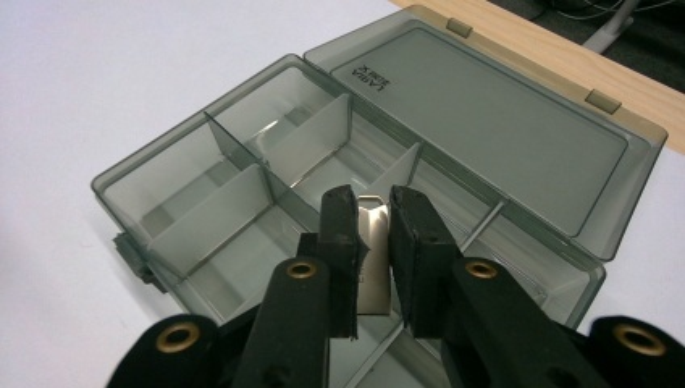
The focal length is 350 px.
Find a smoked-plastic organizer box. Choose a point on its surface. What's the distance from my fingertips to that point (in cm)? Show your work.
Where the fingertips would meet: pixel (369, 214), depth ~ 11.2 cm
Smoked-plastic organizer box: pixel (377, 123), depth ~ 20.0 cm
Forward = object depth - fingertip depth = 20.0 - 11.2 = 8.8 cm
Right of the fingertips ~ 1.1 cm
Down from the fingertips ~ -4.6 cm
Distance = sqrt(forward**2 + right**2 + down**2) = sqrt(8.8**2 + 1.1**2 + (-4.6)**2) = 10.0 cm
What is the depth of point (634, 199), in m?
0.189
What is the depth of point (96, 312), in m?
0.172
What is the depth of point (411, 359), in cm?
16.2
